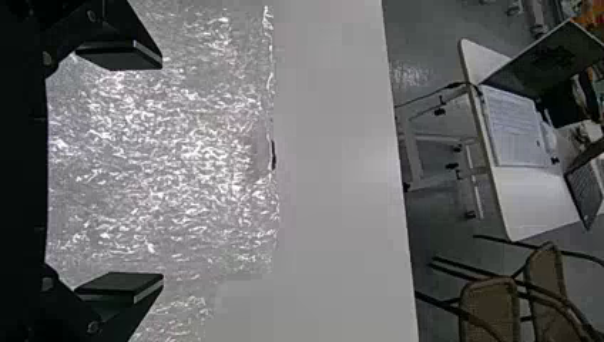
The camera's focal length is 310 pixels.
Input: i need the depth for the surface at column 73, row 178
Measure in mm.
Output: 217 millimeters
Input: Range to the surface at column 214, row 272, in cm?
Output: 26.2 centimeters
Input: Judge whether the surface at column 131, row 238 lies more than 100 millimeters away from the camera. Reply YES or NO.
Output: YES
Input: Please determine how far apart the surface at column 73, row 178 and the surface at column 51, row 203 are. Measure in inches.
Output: 0.8 inches
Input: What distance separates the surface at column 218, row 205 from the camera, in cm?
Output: 27.0 centimeters
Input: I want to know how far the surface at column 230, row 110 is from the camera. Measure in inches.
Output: 11.5 inches
